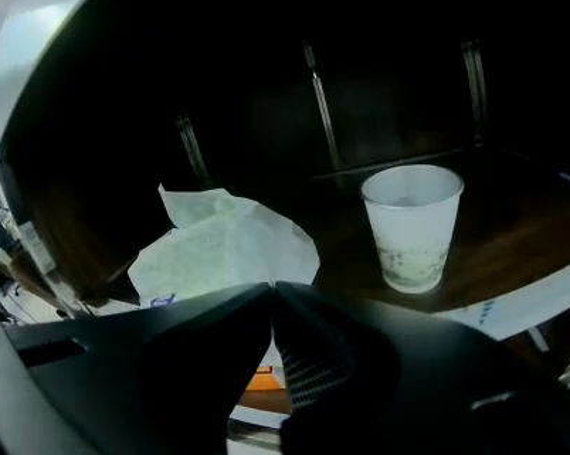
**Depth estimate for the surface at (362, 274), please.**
7.9 in

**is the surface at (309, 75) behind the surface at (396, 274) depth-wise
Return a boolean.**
True

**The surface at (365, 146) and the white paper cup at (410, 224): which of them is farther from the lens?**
The surface at (365, 146)

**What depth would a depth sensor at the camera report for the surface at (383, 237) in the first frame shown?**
5.6 in

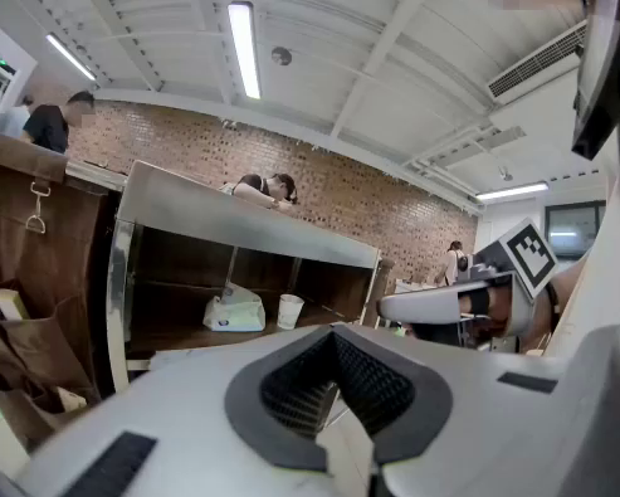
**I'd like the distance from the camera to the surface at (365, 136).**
91.1 in

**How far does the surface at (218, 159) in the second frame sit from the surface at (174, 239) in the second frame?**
79.0 in

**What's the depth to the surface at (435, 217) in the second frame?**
112.0 in

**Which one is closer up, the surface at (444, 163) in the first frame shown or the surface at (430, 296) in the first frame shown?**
The surface at (430, 296) in the first frame shown

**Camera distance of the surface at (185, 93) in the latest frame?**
73.5 in

